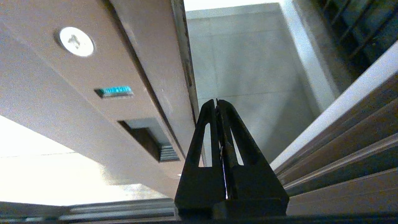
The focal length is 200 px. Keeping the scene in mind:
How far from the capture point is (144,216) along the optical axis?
1.068m

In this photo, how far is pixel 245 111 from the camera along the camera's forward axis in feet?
5.133

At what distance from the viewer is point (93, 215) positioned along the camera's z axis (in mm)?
1095
